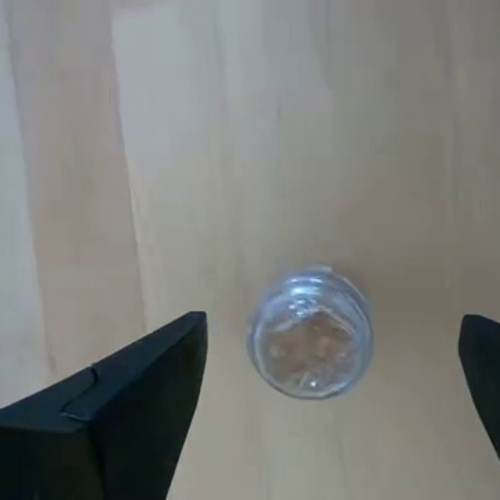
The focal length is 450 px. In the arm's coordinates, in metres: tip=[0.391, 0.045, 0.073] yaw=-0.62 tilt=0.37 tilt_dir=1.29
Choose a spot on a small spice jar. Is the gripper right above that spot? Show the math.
Small spice jar: pixel (309, 340)
Going straight down, the gripper lands at: (334, 320)
Gap right in the image ≈ -0.007 m
Gap up in the image ≈ -0.006 m
Image right, in the arm's axes = (cos(yaw), sin(yaw)) = (cos(-0.62), sin(-0.62)) = (0.814, -0.581)
Image up, in the arm's axes = (-sin(yaw), cos(yaw)) = (0.581, 0.814)
Move = gap right · image right + gap up · image up = -0.007 · (0.814, -0.581) + (-0.006) · (0.581, 0.814) = (-0.009, -0.001) m
New position = tip + move = (0.391, 0.045) + (-0.009, -0.001) = (0.382, 0.044) m
Length of the move = √((-0.009)² + (-0.001)²) = 0.009 m
Lined up (within 0.02 m)? 0.009 < 0.02, so yes
